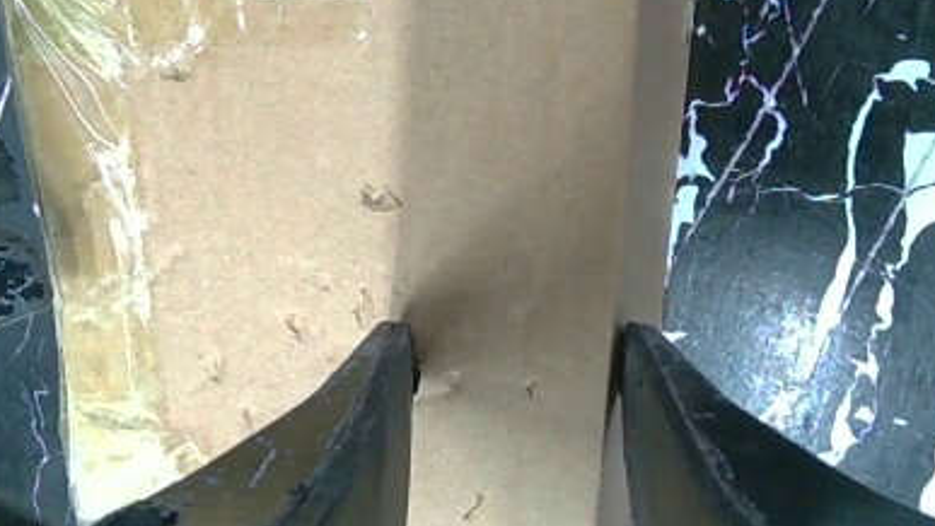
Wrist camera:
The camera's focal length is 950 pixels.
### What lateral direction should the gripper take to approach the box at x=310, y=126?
left

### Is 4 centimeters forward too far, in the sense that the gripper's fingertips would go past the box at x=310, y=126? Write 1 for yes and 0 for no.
1

